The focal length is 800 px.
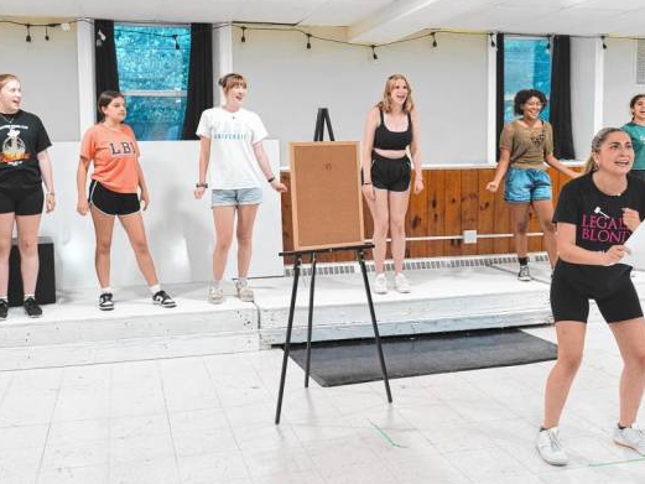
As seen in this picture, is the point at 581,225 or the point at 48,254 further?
the point at 48,254

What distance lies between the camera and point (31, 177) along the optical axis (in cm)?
443

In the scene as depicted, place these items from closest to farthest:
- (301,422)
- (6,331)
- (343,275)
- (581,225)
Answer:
(581,225) → (301,422) → (6,331) → (343,275)

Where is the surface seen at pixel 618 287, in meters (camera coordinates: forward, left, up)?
(2.84, -1.05, -0.16)

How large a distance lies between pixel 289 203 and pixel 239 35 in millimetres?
2735

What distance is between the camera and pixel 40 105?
300 inches

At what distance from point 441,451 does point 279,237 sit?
113 inches

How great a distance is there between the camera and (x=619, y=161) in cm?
281

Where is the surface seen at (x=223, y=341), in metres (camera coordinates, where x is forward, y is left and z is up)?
(4.61, 0.57, -0.57)

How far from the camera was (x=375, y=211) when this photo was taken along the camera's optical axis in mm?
5029

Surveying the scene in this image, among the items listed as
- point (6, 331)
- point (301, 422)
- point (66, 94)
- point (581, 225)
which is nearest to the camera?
point (581, 225)

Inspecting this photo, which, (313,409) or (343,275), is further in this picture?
(343,275)

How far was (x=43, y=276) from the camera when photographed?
478 centimetres

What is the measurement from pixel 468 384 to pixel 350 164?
127 centimetres

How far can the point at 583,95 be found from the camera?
886cm

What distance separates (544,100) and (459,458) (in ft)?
10.2

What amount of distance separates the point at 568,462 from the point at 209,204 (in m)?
3.27

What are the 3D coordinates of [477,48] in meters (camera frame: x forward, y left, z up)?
(8.63, -1.67, 2.08)

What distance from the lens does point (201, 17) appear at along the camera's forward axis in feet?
24.0

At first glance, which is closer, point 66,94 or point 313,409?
point 313,409

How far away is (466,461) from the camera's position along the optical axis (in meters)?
2.99

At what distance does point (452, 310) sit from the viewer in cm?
507

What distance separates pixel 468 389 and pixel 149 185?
2671 millimetres
